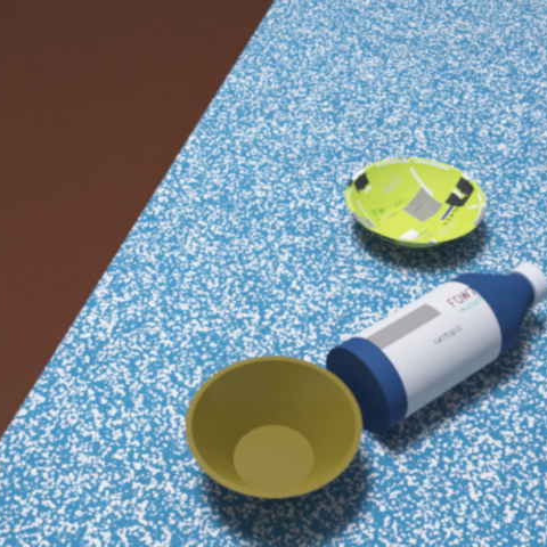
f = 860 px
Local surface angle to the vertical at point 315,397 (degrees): 33
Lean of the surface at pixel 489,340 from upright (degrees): 25
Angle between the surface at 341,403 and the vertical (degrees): 33
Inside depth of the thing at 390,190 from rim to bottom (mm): 28
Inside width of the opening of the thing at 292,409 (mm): 96
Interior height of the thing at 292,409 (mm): 35
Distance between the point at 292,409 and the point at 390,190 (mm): 252
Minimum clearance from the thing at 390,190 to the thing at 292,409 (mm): 153
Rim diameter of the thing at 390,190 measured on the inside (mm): 104
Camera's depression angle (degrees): 42
